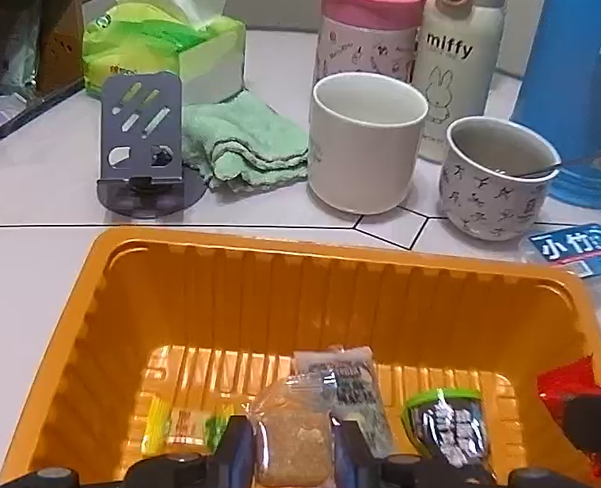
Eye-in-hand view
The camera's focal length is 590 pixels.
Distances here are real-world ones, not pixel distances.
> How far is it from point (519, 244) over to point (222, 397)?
0.23 m
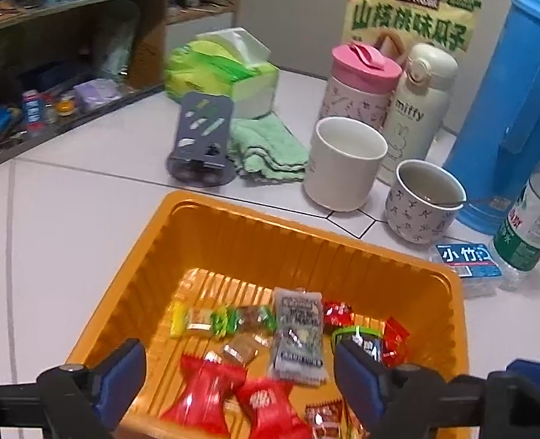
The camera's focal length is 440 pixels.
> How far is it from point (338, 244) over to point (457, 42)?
0.41 m
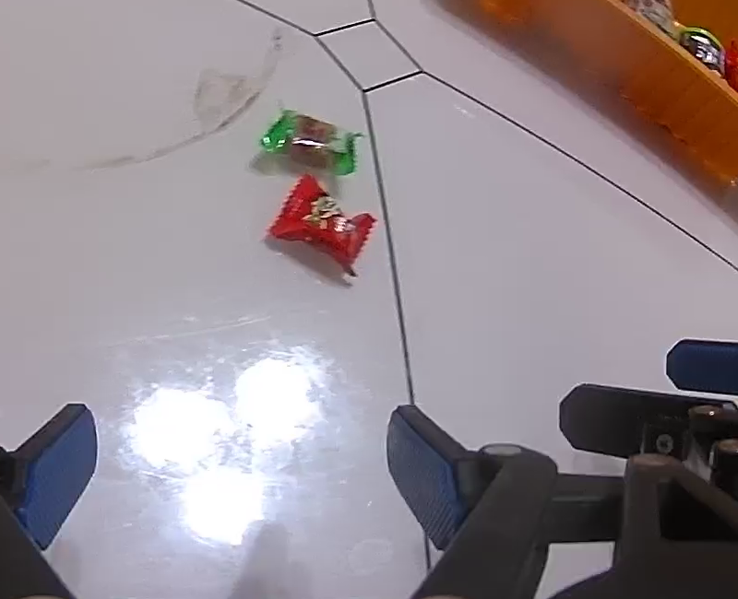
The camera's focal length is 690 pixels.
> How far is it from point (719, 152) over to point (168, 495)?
0.40 m
